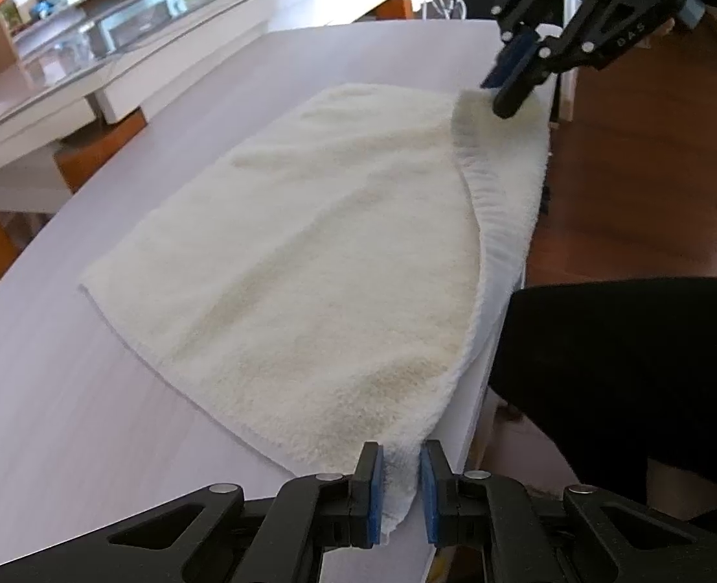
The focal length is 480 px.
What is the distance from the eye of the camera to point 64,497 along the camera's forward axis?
18.4 cm

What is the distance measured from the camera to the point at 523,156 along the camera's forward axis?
28.9 centimetres

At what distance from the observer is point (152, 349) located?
236 mm

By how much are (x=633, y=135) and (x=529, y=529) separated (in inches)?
70.95

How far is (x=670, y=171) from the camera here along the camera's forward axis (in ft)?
4.32

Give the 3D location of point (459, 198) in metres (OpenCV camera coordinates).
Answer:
(0.057, -0.054, 0.270)

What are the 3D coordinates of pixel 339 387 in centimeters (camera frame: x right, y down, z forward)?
(-0.8, 3.9, 19.8)

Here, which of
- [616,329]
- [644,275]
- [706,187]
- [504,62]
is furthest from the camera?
[706,187]

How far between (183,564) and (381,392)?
0.14 m

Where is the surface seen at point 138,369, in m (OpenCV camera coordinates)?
(-0.114, 0.038, 0.229)

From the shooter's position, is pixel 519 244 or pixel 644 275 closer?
pixel 519 244

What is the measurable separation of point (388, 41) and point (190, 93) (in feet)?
0.75

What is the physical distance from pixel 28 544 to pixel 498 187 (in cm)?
31.5

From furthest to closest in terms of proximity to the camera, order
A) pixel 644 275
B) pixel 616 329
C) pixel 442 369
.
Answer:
pixel 644 275, pixel 616 329, pixel 442 369

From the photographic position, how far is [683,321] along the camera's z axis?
0.34 meters

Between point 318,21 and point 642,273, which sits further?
point 642,273

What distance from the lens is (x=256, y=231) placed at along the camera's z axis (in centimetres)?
28.4

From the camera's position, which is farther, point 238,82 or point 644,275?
point 644,275

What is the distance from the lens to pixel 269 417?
7.68 inches

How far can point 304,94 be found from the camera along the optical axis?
421mm

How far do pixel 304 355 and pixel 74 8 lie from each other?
2.04m

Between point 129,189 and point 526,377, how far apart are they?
38.4cm

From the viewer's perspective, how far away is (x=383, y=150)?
31.9cm
